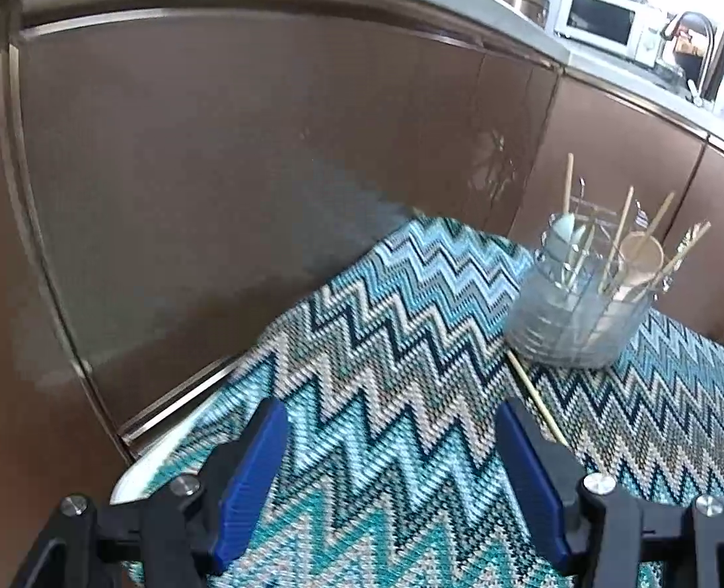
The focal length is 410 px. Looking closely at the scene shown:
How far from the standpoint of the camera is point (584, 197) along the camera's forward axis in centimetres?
100.8

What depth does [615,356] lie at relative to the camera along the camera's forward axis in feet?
1.20

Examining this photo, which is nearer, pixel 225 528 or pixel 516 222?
pixel 225 528

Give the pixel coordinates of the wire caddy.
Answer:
[577, 316]

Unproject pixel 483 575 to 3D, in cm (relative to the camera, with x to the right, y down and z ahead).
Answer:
(7.3, 17.7, 20.2)

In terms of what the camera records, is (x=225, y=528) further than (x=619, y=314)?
No

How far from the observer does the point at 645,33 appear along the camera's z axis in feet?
3.23

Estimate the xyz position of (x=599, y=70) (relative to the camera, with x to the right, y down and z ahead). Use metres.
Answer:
(0.618, -0.601, 0.823)

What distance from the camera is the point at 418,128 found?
45.3 centimetres

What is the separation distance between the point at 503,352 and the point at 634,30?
4.869 ft

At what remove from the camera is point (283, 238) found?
14.10 inches

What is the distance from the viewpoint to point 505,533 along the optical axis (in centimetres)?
22.7

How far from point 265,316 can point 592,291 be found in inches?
12.06

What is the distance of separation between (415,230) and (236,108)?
0.34 m

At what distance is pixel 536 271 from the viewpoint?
0.34m

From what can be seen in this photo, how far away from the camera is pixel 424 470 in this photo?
26.4 cm

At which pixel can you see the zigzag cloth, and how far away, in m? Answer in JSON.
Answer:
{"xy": [372, 514], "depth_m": 0.233}

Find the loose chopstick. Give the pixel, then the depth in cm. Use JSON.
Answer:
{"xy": [537, 398], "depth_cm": 32.7}

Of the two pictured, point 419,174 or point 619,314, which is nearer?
point 619,314
